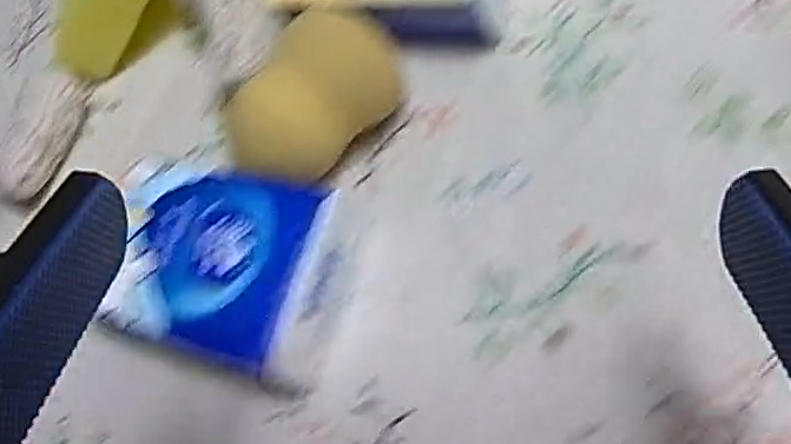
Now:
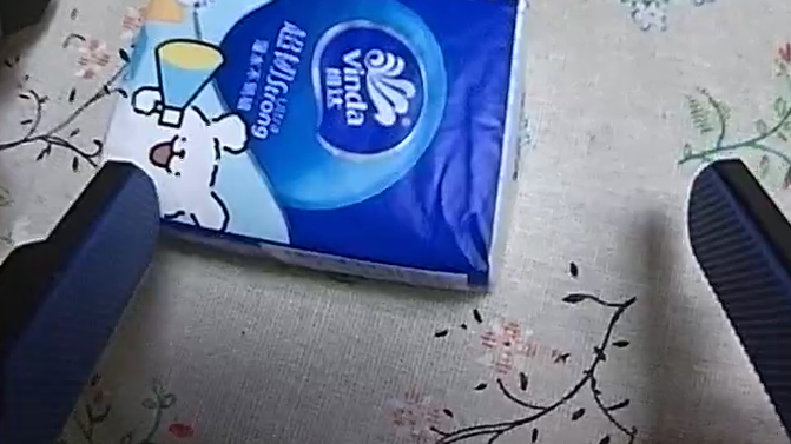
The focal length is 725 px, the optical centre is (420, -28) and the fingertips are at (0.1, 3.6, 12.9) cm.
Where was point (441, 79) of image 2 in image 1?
[268, 242]
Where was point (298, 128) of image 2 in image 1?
[182, 264]
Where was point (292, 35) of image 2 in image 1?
[188, 207]
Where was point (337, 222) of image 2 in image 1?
[196, 327]
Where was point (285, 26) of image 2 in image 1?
[186, 202]
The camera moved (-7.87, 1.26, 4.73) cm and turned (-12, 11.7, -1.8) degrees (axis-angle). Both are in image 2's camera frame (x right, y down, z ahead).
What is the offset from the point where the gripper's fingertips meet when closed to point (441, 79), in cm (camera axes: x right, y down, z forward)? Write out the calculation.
Match in image 1: (268, 242)
Lens distortion: significant, but it mostly cancels in the depth
With the camera's turn undone = (268, 242) rotated by (12, -11.7, 1.8) degrees = (111, 84)
Shift in x = 111 - 441 = -330 px
Pixels from centre = 111 - 420 = -309 px
Depth = (focal length · move right - pixels from centre · move ahead) / shift = (725 · (-7.87) - (-309) · 4.73) / (-330) = (-5705.75 - (-1461.57)) / (-330) = -4244.18 / (-330) = 12.9 cm
Right of the camera = (x - centre x) · depth / focal length = (441 - 420) · 12.9 / 725 = 0.4 cm
Down from the camera = (y - centre y) · depth / focal length = (79 - (-28)) · 12.9 / 725 = 1.9 cm
From the fingertips = (right, down, depth) - fingertips = (0.4, 1.9, 12.9) - (0.1, 3.6, 12.9) = (0.3, -1.7, 0.0) cm
Would the fingertips close on that exact spot? maybe
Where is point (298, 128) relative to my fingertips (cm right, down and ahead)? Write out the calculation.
Match in image 1: (182, 264)
Lens distortion: too large to triangulate
Estimated depth ≈ 11.8 cm
Right of the camera = (x - centre x) · depth / focal length = (298 - 420) · 11.8 / 725 = -2.0 cm
Down from the camera = (y - centre y) · depth / focal length = (128 - (-28)) · 11.8 / 725 = 2.5 cm
From the fingertips = (right, down, depth) - fingertips = (-2.0, 2.5, 11.8) - (0.1, 3.6, 12.9) = (-2.1, -1.1, -1.1) cm
Would the fingertips close on that exact spot? maybe
